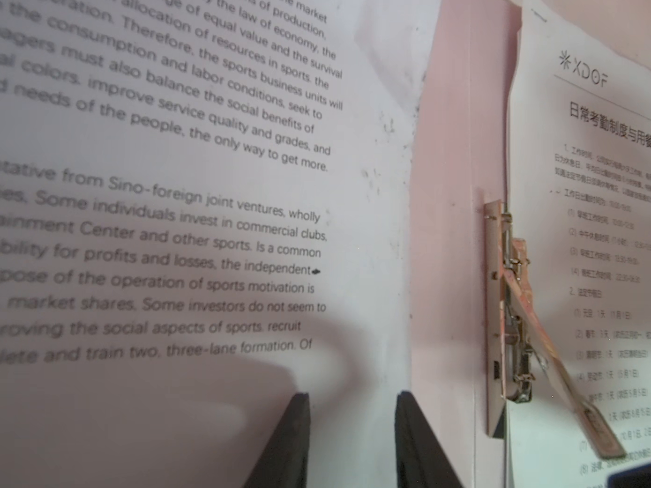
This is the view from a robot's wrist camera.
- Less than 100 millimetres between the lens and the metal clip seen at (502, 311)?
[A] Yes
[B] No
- B
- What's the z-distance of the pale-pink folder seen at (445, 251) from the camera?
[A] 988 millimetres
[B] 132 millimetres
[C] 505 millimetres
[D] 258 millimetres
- B
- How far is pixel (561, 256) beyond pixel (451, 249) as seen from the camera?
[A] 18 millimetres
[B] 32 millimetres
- B
